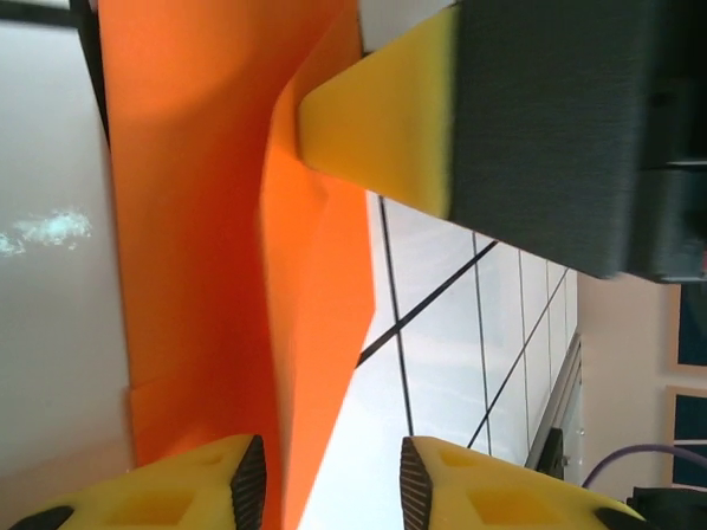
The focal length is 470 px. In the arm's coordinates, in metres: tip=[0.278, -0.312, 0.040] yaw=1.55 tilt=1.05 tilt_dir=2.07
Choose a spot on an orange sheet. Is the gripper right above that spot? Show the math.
Orange sheet: at (199, 71)
Going straight down, the gripper lands at: (223, 429)
Error right in the picture ~ -0.009 m
Error up in the picture ~ 0.081 m
Picture right, in the arm's axes = (cos(yaw), sin(yaw)) = (cos(1.55), sin(1.55)) = (0.021, 1.000)
Picture up, in the arm's axes = (-sin(yaw), cos(yaw)) = (-1.000, 0.021)
Move = error right * picture right + error up * picture up = -0.009 * (0.021, 1.000) + 0.081 * (-1.000, 0.021) = (-0.081, -0.007) m
Target = tip + move = (0.278, -0.312) + (-0.081, -0.007) = (0.197, -0.319) m
Length of the move = sqrt((-0.081)**2 + (-0.007)**2) = 0.081 m
Lined up (within 0.02 m)? 0.081 >= 0.02, so no
